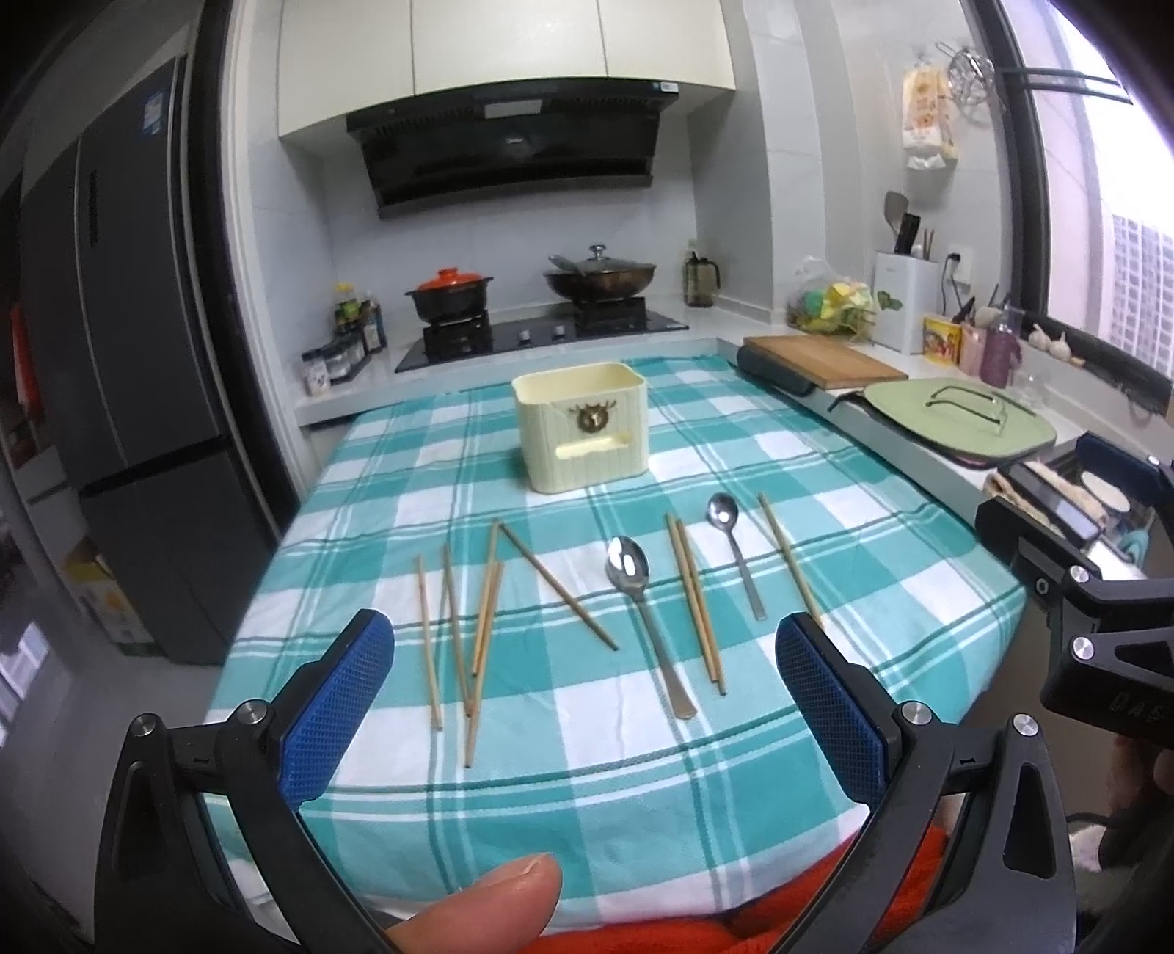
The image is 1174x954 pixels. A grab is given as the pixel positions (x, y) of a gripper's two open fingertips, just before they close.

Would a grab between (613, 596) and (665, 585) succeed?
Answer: No

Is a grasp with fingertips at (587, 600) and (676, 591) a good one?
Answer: No

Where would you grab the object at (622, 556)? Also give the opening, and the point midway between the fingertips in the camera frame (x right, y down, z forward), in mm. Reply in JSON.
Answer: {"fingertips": [[592, 566], [666, 567]], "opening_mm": 71, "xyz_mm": [44, 77, 429]}

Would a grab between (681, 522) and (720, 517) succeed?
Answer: No

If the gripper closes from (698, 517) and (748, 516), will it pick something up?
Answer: Yes

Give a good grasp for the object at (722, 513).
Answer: [[699, 511], [745, 515]]

